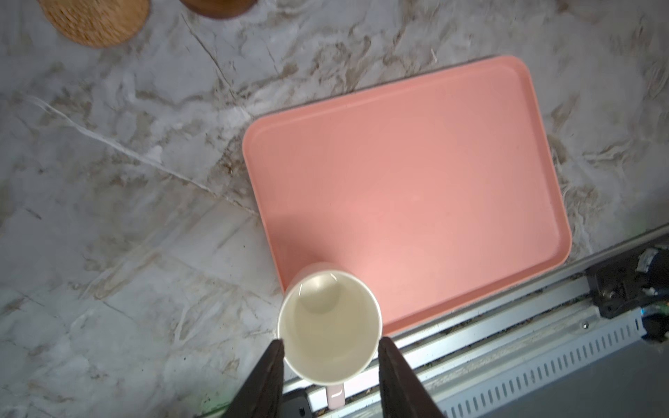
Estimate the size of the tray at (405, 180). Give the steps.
True size ~ 38.6 cm
Edges: (268, 241), (552, 165)
Apparent size = sqrt((552 - 268)**2 + (241 - 165)**2) = 294 px
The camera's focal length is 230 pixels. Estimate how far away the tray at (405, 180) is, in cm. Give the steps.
Distance from the camera = focal length * true size / apparent size = 230 * 38.6 / 294 = 30.2 cm
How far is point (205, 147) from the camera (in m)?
0.270
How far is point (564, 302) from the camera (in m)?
0.335
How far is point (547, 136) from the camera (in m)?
0.328
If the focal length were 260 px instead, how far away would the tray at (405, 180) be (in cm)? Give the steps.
Distance from the camera = focal length * true size / apparent size = 260 * 38.6 / 294 = 34.1 cm
